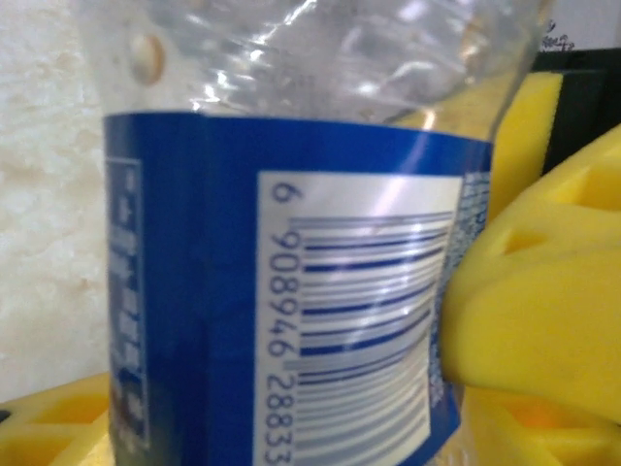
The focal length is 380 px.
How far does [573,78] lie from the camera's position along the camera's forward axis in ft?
0.319

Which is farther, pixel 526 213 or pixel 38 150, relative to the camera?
pixel 38 150

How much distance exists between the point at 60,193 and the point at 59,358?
167 millimetres

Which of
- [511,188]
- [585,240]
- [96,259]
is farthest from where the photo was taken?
[96,259]

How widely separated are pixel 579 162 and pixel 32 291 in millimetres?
389

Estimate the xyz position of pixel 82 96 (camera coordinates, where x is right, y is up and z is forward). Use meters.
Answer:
(-0.269, 0.170, 0.459)

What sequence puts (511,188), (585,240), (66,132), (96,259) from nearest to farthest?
(585,240) → (511,188) → (96,259) → (66,132)

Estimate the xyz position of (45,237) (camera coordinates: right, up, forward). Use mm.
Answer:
(-242, -1, 354)

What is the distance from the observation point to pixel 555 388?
5.3 centimetres

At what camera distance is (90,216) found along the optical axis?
15.35 inches

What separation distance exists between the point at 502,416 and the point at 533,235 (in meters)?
0.034

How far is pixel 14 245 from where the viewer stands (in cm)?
33.6

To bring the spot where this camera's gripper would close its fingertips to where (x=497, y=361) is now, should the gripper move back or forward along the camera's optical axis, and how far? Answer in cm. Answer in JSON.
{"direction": "back", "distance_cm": 4.1}

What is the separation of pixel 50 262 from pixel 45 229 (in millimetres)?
35

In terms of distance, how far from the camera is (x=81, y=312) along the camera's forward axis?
34.0cm

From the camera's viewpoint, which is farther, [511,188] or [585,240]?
[511,188]

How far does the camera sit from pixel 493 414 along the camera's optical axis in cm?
6.6

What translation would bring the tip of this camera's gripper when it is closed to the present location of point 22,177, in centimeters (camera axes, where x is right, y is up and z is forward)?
(-27.6, 9.2, 27.6)

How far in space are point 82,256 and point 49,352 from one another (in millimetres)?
94

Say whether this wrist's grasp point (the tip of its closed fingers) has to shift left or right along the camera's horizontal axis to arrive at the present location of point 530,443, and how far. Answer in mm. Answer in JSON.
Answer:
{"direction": "right", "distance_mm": 33}

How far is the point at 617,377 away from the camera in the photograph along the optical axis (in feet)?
0.169

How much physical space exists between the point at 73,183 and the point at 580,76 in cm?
43.4

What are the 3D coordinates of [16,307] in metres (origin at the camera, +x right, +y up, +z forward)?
(-0.239, -0.059, 0.314)

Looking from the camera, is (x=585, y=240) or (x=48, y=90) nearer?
(x=585, y=240)

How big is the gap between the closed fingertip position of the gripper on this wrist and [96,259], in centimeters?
34.5

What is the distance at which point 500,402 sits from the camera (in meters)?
0.072

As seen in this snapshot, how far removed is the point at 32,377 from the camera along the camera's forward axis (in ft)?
0.973
